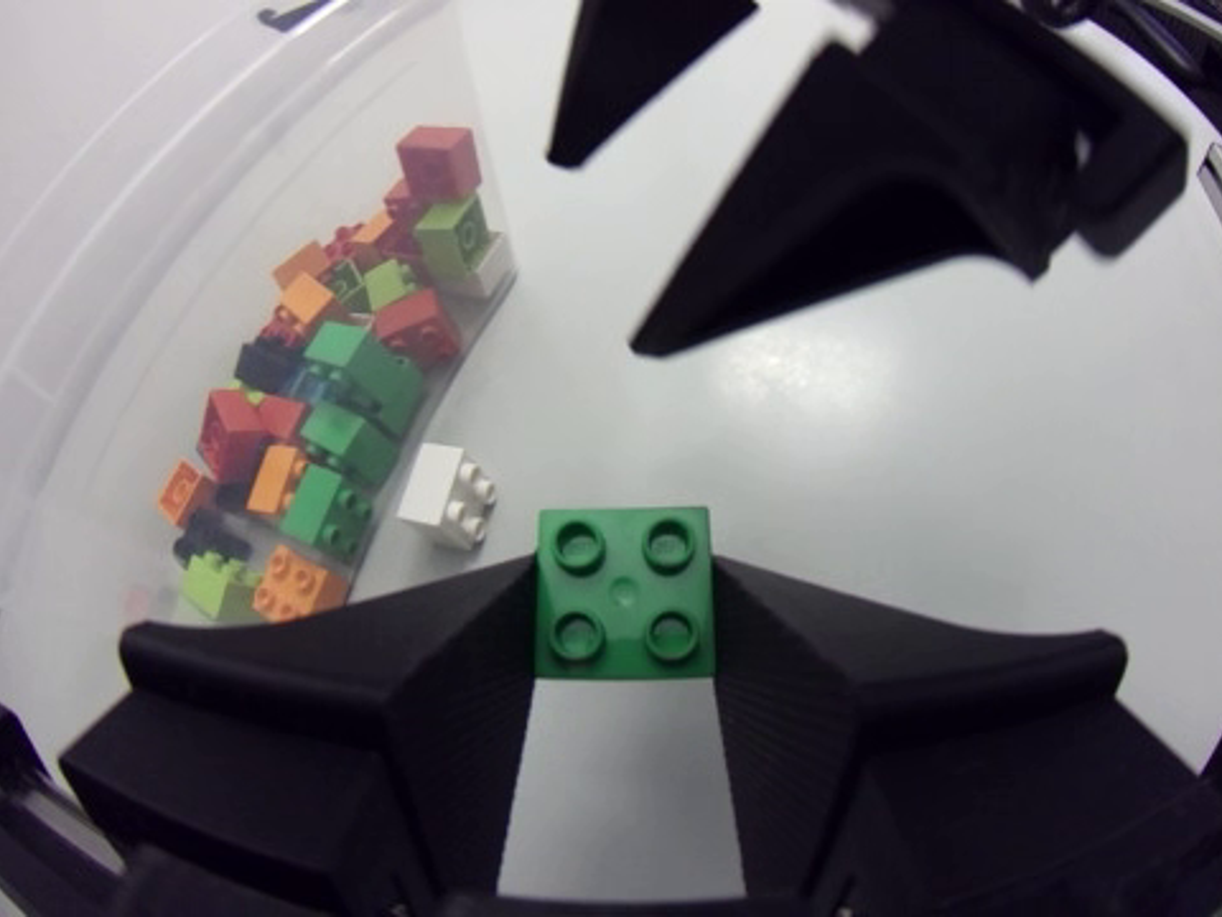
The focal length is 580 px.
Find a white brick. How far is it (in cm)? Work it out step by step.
Location: (449, 492)
Edges: (435, 540), (464, 451)
Size in the image = sqrt((464 - 435)^2 + (540 - 451)^2) = 94 px
True size: about 3.6 cm
Distance = focal length * true size / size in the image = 580 * 3.6 / 94 = 22.2 cm
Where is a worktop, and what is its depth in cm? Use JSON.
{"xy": [927, 513], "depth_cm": 19.7}
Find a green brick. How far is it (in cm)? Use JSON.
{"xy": [627, 592], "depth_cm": 9.8}
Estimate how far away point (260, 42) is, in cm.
21.8
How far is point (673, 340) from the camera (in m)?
0.115
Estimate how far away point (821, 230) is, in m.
0.093
